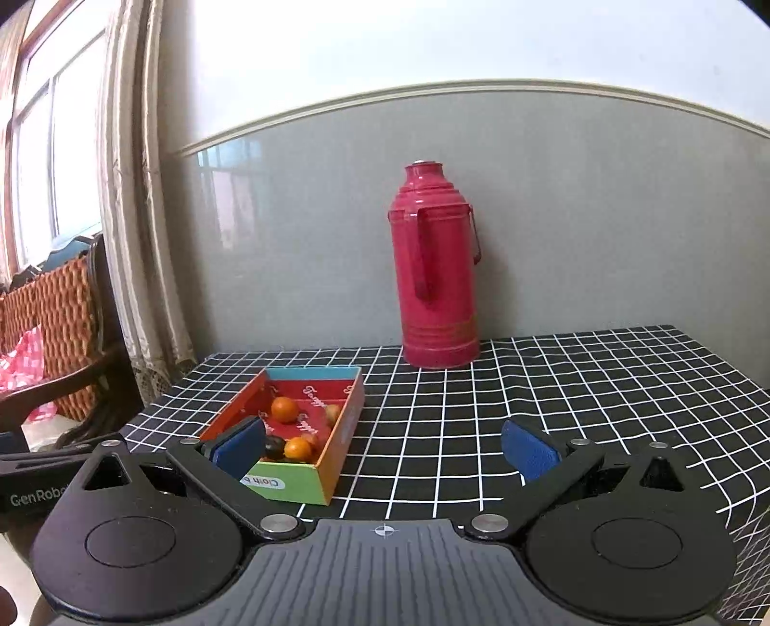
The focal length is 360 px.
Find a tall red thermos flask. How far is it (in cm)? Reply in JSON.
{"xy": [429, 216], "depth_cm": 54.8}
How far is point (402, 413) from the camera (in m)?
0.512
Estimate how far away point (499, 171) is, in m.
0.643
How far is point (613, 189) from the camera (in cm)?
60.2
